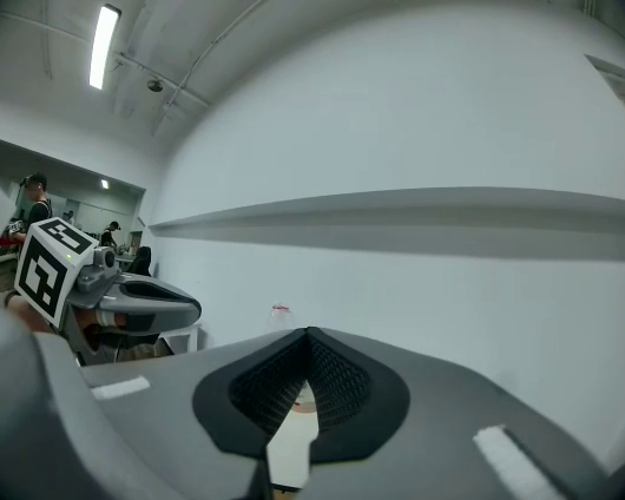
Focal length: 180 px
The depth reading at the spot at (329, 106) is 64 centimetres.
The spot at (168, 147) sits 291 centimetres from the camera.
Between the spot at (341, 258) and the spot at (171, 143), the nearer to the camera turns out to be the spot at (341, 258).
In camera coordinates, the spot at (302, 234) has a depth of 81 centimetres.
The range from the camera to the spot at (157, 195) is 263 centimetres.
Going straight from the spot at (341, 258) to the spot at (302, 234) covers 23 centimetres.
